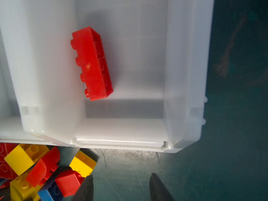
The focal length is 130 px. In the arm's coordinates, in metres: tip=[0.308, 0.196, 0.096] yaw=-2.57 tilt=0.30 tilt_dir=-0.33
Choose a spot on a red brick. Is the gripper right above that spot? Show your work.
Red brick: pixel (92, 63)
Going straight down, the gripper lands at: (129, 134)
Offset right in the picture ≈ -0.034 m
Offset up in the picture ≈ 0.082 m
Picture right, in the arm's axes = (cos(yaw), sin(yaw)) = (cos(-2.57), sin(-2.57)) = (-0.841, -0.541)
Picture up, in the arm's axes = (-sin(yaw), cos(yaw)) = (0.541, -0.841)
Move = offset right × picture right + offset up × picture up = -0.034 × (-0.841, -0.541) + 0.082 × (0.541, -0.841) = (0.073, -0.051) m
Target = tip + move = (0.308, 0.196) + (0.073, -0.051) = (0.381, 0.145) m
Distance to move = √(0.073² + (-0.051)²) = 0.089 m
Lined up (within 0.02 m)? 0.089 ≥ 0.02, so no
